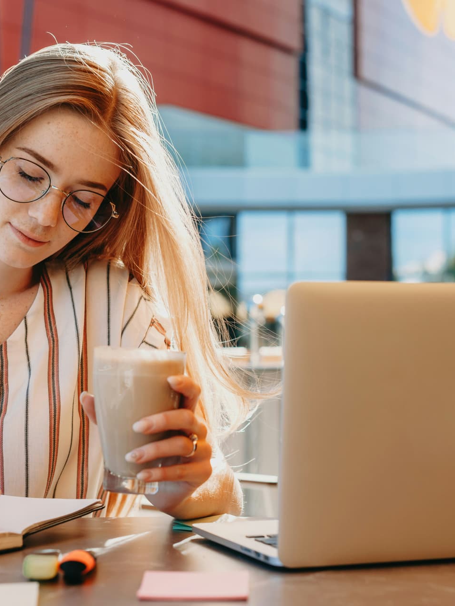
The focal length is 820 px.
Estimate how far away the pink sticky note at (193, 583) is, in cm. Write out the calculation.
Edge pixels: (140, 585), (248, 585)
Actual size: about 10.1 cm
Apparent size = 248 - 140 = 108 px
Distance = focal length * actual size / apparent size = 820 * 10.1 / 108 = 76.7 cm
